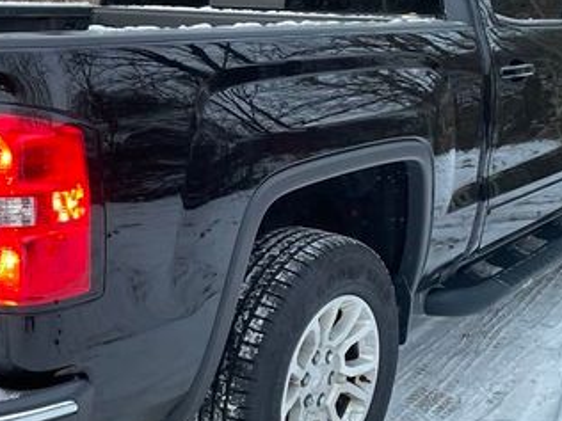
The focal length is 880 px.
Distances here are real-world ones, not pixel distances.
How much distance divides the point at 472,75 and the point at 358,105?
743 mm

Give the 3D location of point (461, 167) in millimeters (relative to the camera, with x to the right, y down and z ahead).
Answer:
(641, -155, 3253)

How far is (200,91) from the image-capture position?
6.97 feet

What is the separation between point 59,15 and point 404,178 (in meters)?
2.03

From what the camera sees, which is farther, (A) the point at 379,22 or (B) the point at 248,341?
(A) the point at 379,22

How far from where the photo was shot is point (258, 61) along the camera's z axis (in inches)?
90.7

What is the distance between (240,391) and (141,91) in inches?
35.0

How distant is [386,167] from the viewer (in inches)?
120

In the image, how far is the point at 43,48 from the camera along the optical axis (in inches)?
70.3

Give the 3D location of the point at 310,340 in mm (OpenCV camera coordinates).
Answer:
(84, 384, 2644)

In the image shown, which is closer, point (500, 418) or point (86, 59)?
point (86, 59)

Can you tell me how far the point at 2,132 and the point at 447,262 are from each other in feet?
6.91

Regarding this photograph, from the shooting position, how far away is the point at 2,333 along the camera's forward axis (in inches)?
72.0

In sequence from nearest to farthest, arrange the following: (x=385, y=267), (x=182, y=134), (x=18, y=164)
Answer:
(x=18, y=164) < (x=182, y=134) < (x=385, y=267)

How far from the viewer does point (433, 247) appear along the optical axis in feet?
10.7

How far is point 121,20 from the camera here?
13.0 ft

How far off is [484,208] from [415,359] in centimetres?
80

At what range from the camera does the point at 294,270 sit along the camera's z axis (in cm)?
249

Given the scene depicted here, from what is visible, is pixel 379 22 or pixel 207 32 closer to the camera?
pixel 207 32

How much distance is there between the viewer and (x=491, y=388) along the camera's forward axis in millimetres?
3669

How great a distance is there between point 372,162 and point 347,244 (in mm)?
270

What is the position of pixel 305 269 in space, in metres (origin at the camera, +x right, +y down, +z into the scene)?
(0.06, 0.16, 2.51)

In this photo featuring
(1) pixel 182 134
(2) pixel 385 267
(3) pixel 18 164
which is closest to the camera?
(3) pixel 18 164
